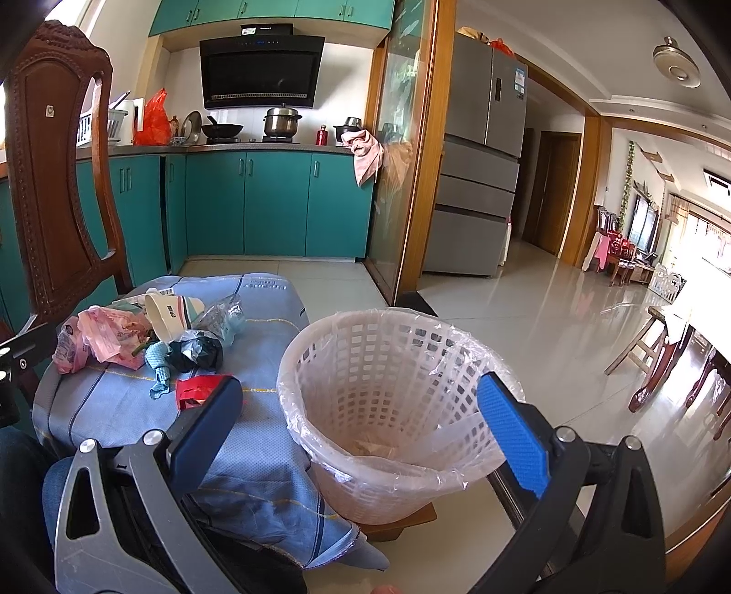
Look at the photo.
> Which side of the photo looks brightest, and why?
The right side looks brightest, because strong daylight is coming in from the windows there and washing out part of the view.
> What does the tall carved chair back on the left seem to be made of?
It seems to be made of dark reddish-brown wood.
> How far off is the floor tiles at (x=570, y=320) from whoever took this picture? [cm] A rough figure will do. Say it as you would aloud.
One hundred sixty-five centimetres.
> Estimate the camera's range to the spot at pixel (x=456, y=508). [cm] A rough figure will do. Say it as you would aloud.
Fifty-three centimetres.
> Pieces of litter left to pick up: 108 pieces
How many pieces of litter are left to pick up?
There are 108 pieces of litter left to pick up.
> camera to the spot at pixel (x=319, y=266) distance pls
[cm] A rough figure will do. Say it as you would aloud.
One hundred eighty-five centimetres.
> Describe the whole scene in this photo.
A two-jawed gripper with blue pads is held in front of a lined, lattice-sided bin and a blue cloth with crumpled plastic bags and other litter on it. Behind them is a kitchen with teal cabinets, a black range hood and pots on the counter. To the right, a tall grey fridge stands beside a bright living area with a shiny tiled floor.
